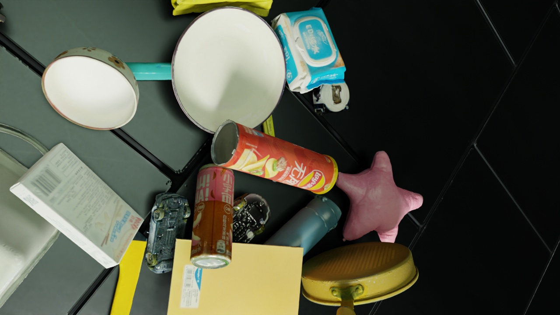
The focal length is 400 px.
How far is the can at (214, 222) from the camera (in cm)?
59.1
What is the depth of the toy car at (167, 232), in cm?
60.0
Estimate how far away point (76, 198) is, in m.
0.512
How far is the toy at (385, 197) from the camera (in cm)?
77.3
